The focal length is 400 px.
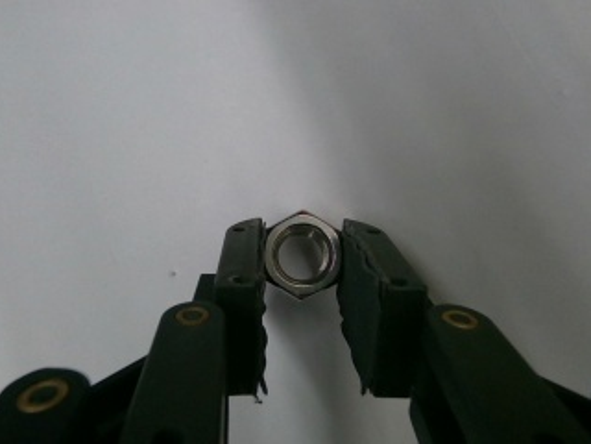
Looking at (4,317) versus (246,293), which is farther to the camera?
(4,317)

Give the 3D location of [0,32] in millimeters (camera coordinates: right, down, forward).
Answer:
(-112, -72, 142)

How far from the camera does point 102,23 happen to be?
0.14 m

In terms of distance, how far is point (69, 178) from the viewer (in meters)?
0.13

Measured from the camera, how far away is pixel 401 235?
119mm

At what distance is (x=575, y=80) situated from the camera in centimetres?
12.6

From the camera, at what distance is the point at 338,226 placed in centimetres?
11.5

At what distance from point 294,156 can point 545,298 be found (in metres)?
0.08

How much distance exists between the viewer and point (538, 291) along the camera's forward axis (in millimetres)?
115

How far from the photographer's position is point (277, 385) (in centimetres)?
11.3

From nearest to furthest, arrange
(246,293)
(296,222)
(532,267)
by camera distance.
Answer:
1. (246,293)
2. (296,222)
3. (532,267)

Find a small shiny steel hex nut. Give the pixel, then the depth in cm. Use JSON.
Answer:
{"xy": [300, 254], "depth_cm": 10.3}

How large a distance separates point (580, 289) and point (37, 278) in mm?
160

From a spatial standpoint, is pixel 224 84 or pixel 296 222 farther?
pixel 224 84

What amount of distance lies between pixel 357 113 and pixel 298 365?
7.8cm

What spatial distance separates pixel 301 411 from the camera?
111 mm

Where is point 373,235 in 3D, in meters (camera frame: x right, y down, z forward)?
(0.017, 0.003, 0.090)

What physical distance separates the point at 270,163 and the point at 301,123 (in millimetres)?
17
